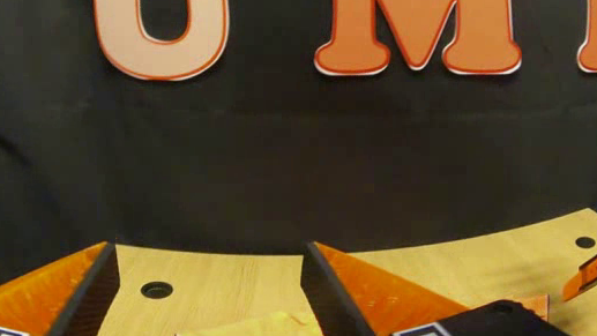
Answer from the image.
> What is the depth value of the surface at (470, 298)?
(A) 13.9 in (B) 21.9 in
(B)
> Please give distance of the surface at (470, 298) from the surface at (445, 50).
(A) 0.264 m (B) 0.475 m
(B)
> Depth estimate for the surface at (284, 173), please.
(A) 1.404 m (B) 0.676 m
(B)
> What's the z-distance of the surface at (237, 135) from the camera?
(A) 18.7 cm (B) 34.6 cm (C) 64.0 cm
(C)
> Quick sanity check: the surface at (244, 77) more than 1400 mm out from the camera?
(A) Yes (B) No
(B)
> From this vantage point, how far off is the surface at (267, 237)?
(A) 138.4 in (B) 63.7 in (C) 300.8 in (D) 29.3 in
(D)
